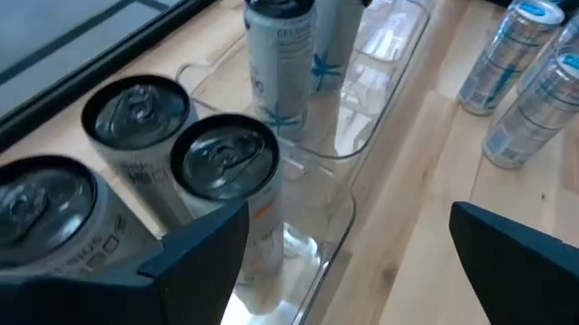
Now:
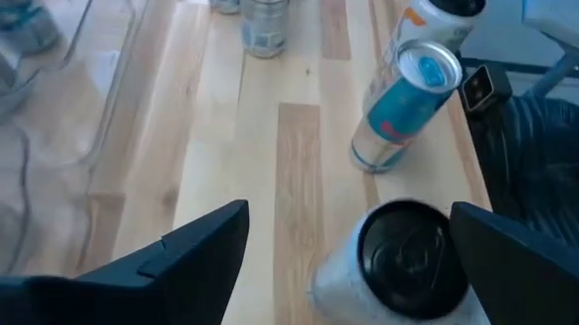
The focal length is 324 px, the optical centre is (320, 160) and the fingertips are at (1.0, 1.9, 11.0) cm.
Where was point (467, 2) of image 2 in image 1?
out of view
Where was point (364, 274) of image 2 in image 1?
out of view
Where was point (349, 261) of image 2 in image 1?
out of view
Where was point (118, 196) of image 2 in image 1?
[346, 252]
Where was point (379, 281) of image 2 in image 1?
out of view
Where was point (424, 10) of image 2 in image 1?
out of view
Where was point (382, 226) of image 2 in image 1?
out of view
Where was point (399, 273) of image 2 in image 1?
out of view
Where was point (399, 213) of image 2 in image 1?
out of view
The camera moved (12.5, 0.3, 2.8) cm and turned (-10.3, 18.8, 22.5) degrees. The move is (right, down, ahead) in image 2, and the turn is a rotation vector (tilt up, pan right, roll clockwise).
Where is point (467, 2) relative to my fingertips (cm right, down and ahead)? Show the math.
Same point in image 1: out of view, so can't triangulate
Depth ~ 24.9 cm
Right of the camera ~ 11.4 cm
Down from the camera ~ -12.3 cm
From the fingertips = (right, down, depth) - fingertips = (11.4, -12.3, 24.9) - (1.0, 1.9, 11.0) = (10.4, -14.2, 13.9) cm
Would the fingertips close on that exact spot? no
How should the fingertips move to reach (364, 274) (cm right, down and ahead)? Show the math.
Same point in image 1: out of view, so can't triangulate
Depth ~ 13.9 cm
Right of the camera = (x - centre x) * depth / focal length = (364 - 320) * 13.9 / 324 = 1.9 cm
Down from the camera = (y - centre y) * depth / focal length = (274 - 160) * 13.9 / 324 = 4.9 cm
From the fingertips = (right, down, depth) - fingertips = (1.9, 4.9, 13.9) - (1.0, 1.9, 11.0) = (0.9, 3.0, 2.9) cm
Would the fingertips close on that exact spot? no
